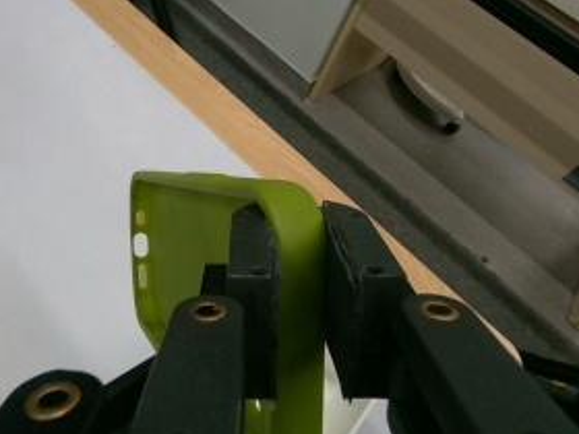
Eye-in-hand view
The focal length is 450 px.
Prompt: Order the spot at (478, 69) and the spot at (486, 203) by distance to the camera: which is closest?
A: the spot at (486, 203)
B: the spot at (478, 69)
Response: B

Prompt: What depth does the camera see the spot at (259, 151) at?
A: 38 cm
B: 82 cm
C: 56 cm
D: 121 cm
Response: C

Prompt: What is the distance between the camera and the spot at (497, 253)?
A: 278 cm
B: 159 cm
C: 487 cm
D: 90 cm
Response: B

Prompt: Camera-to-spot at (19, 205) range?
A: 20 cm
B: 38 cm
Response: B

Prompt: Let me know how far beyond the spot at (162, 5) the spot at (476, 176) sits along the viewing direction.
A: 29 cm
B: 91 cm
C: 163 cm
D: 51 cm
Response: A

